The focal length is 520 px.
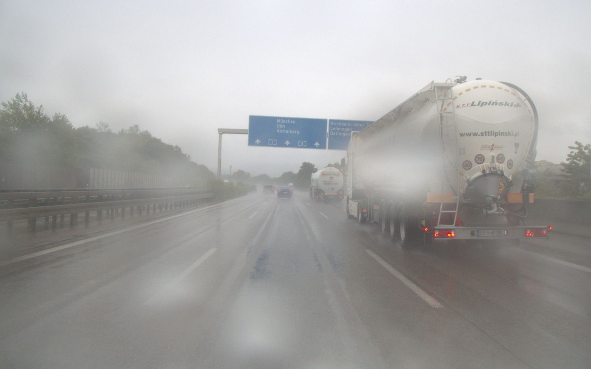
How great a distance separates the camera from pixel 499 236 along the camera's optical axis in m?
9.62

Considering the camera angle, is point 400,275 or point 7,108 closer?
point 400,275

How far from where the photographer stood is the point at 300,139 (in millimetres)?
65822

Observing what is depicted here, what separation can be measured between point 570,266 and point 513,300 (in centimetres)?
382

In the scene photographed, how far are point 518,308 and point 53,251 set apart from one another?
984cm

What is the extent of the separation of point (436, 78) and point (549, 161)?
2.60 m

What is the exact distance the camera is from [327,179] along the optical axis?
48.3 metres

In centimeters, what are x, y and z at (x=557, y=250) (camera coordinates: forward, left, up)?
(981, -500, -121)

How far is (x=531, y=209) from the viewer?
32.5 ft

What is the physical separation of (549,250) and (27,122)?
6951cm

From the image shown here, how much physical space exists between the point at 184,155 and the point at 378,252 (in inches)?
2238

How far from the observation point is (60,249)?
12.3 m

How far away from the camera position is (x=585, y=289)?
378 inches

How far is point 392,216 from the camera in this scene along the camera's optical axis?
1019 centimetres

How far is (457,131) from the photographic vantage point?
32.3 ft

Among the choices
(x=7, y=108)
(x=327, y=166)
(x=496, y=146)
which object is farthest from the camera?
(x=7, y=108)

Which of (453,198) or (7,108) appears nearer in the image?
(453,198)

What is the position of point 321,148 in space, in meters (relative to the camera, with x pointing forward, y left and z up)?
(65.96, -3.31, 4.34)

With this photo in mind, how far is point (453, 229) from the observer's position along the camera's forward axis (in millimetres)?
9786

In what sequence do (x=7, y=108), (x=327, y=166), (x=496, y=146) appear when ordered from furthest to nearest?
(x=7, y=108)
(x=327, y=166)
(x=496, y=146)

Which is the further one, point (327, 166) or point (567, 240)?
point (327, 166)

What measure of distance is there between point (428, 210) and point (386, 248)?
1086 mm

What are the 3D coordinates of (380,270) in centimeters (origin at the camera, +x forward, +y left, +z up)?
(988, -163, -158)
